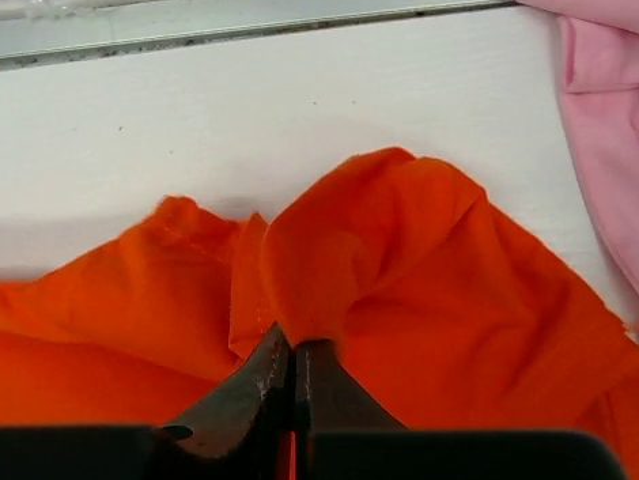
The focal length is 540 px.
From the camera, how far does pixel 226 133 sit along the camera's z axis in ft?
0.836

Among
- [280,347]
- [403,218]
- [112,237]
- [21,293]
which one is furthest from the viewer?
[112,237]

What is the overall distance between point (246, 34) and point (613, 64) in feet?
0.533

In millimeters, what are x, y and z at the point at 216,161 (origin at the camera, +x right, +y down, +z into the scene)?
(-48, -37, 255)

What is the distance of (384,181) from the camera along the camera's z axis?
210 millimetres

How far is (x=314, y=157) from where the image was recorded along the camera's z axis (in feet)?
0.816

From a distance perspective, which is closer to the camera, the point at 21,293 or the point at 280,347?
the point at 280,347

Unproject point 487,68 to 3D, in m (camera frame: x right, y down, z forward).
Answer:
(0.074, -0.076, 0.240)

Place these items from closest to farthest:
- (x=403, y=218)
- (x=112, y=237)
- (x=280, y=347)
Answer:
(x=280, y=347) < (x=403, y=218) < (x=112, y=237)

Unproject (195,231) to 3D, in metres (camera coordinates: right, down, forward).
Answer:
(-0.053, -0.003, 0.231)

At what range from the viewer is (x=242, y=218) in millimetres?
252

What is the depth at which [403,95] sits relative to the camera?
0.803 ft

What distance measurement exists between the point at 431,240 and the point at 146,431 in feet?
0.601

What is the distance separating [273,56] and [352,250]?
0.117 meters

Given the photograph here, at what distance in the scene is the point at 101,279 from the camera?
21.8 cm

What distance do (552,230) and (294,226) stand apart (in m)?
0.124

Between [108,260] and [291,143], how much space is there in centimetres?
9.6

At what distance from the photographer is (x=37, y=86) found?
0.883 ft

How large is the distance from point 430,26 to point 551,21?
0.052 metres

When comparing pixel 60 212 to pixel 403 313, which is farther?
pixel 60 212

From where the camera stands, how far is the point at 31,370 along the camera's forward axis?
0.801 ft

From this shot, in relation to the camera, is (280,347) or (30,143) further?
(30,143)

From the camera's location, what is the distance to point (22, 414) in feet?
0.797
